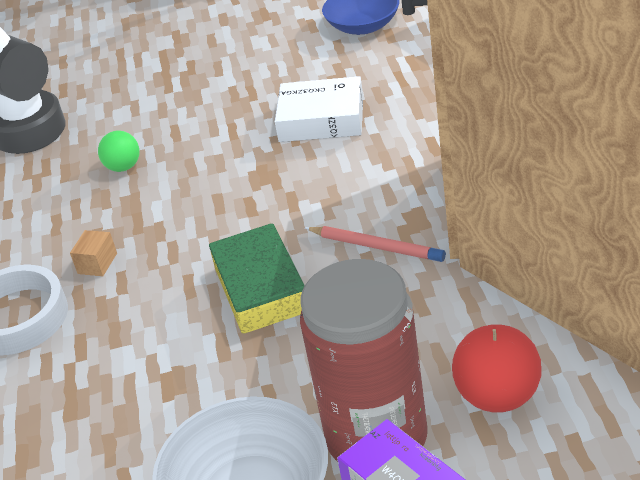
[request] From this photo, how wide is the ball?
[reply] approximately 4 cm
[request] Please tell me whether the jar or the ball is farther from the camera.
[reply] the ball
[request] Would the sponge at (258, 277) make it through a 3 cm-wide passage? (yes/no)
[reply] no
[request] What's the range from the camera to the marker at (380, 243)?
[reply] approximately 102 cm
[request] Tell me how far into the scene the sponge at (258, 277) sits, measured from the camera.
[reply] approximately 97 cm
